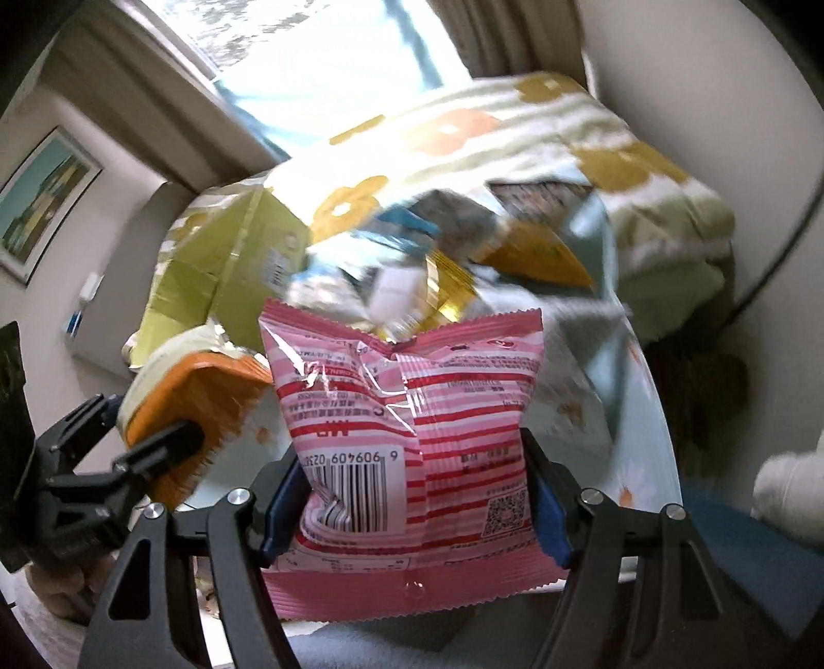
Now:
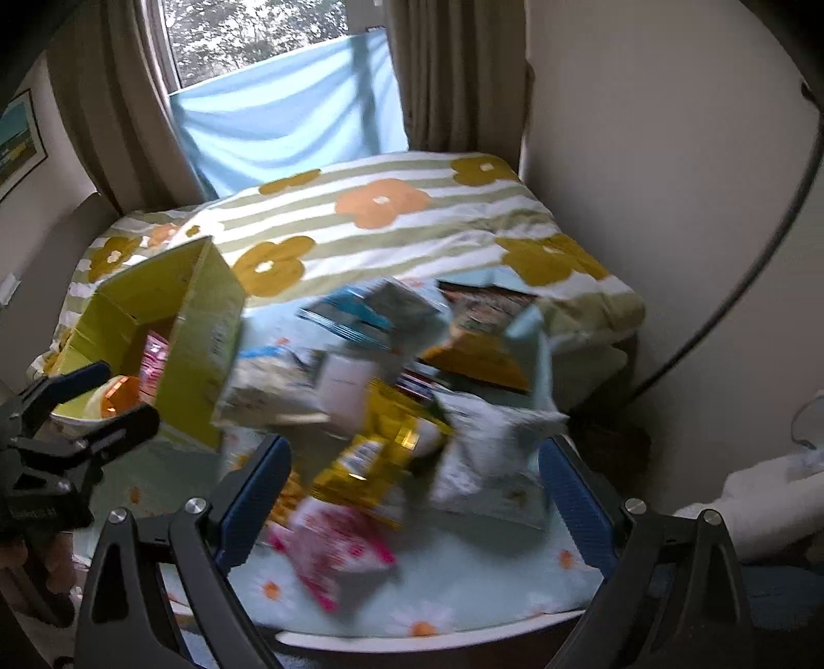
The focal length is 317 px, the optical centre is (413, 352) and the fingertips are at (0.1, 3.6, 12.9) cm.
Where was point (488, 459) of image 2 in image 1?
[534, 363]
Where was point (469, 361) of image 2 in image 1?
[524, 258]
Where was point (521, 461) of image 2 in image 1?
[572, 367]
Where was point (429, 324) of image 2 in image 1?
[485, 227]
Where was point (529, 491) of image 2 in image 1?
[584, 405]
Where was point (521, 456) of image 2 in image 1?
[573, 360]
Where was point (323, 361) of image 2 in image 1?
[376, 276]
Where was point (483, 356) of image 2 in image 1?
[537, 250]
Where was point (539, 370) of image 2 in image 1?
[604, 265]
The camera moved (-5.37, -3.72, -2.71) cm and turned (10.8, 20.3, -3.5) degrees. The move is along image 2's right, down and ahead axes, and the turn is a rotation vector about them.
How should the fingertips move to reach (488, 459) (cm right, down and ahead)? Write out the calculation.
Same point in image 1: (534, 363)
Lens distortion: small
Without the rotation = (534, 363) rotated by (-10.8, -20.3, 3.5) degrees = (415, 426)
Shift in x = 415 - 488 = -73 px
Pixels from centre = 415 - 413 = 2 px
Depth = (focal length × move right - pixels from centre × move ahead) / shift = (317 × (-5.37) - 2 × (-2.71)) / (-73) = (-1702.29 - (-5.42)) / (-73) = -1696.87 / (-73) = 23.2 cm
Right of the camera ≈ 5.9 cm
Down from the camera ≈ 8.3 cm
From the fingertips = (right, down, depth) - fingertips = (5.9, 8.3, 23.2) - (0.1, 3.6, 12.9) = (5.8, 4.7, 10.3) cm
Is that point where the fingertips would close? no
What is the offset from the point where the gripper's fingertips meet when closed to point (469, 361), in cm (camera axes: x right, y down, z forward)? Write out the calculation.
Same point in image 1: (524, 258)
Lens distortion: too large to triangulate
Depth by eye ≈ 31.3 cm
Right of the camera = (x - centre x) × depth / focal length = (469 - 413) × 31.3 / 317 = 5.5 cm
Down from the camera = (y - centre y) × depth / focal length = (361 - 352) × 31.3 / 317 = 0.9 cm
From the fingertips = (right, down, depth) - fingertips = (5.5, 0.9, 31.3) - (0.1, 3.6, 12.9) = (5.4, -2.7, 18.4) cm
Is that point where the fingertips would close? no
